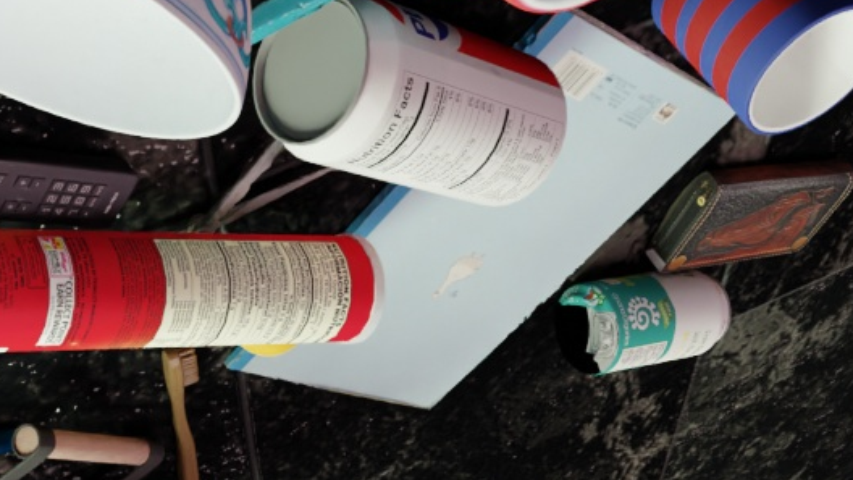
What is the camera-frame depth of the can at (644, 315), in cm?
88.6
